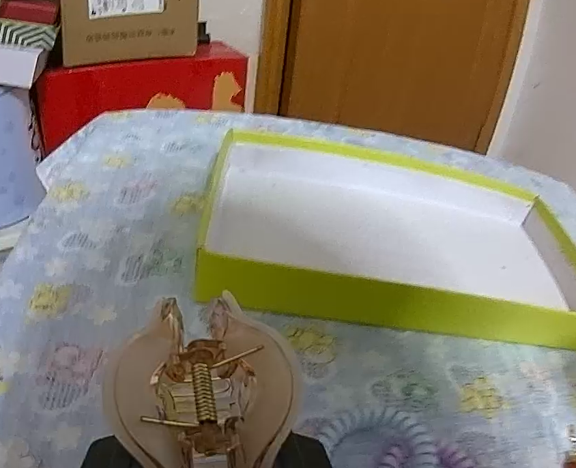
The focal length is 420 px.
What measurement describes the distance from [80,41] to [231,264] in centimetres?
62.9

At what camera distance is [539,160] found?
129.5 centimetres

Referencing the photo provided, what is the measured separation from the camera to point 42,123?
638mm

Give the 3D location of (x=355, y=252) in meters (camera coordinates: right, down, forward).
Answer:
(0.043, 0.011, 0.265)

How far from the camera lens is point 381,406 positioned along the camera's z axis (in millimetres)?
175

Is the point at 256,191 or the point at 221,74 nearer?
the point at 256,191

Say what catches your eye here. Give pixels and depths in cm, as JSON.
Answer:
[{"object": "flowered tablecloth", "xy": [102, 249], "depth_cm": 22.7}]

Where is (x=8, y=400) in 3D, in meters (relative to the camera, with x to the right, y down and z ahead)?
(-0.117, 0.069, 0.138)

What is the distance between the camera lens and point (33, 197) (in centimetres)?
63.7

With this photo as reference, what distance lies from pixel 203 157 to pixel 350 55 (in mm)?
790

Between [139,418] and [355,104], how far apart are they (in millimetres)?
1091

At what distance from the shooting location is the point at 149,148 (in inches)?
13.36

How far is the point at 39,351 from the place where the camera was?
163mm

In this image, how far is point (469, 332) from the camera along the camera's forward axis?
219mm

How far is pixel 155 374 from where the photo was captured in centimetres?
9.2

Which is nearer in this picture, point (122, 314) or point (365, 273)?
point (122, 314)

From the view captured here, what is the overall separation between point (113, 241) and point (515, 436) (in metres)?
0.250

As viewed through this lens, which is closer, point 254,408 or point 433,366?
point 254,408
